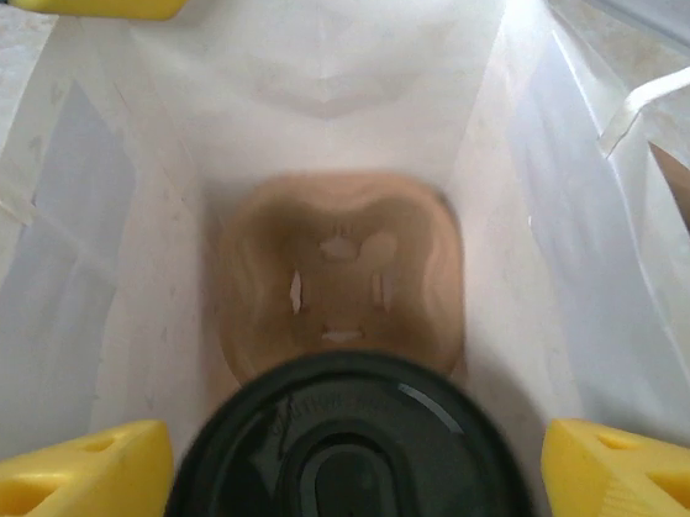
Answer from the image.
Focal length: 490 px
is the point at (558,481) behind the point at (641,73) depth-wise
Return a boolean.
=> false
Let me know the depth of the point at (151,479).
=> around 8.7 cm
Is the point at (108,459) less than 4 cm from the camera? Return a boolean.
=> false
